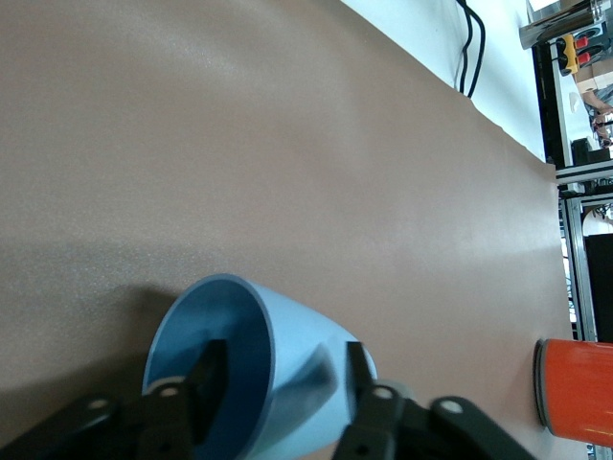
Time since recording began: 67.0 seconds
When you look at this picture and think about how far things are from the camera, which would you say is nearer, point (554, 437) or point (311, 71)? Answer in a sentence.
Comparing point (554, 437) with point (311, 71), the nearer to the camera is point (311, 71).
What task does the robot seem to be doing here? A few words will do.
Gripping a cup
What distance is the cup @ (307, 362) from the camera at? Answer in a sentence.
Looking through the camera, the cup @ (307, 362) is about 136 millimetres away.
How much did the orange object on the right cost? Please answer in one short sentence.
I can't tell its price from the photo.
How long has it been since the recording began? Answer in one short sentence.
It has been 67.0 seconds since the recording began.
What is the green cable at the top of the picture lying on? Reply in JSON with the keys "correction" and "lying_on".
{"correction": "the cable is black, not green", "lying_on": "a white surface"}
